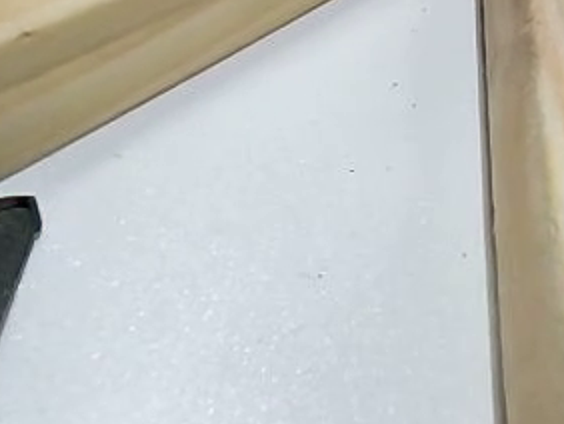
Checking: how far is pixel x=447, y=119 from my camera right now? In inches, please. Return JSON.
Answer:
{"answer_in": 5.1}
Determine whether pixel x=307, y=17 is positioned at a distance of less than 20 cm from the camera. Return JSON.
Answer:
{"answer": true}
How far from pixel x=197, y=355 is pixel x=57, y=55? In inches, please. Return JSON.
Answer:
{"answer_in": 1.9}
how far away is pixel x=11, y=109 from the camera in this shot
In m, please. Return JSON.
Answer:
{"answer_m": 0.094}
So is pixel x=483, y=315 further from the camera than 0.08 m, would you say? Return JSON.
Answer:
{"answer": true}
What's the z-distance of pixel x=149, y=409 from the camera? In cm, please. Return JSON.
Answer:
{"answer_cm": 9.0}
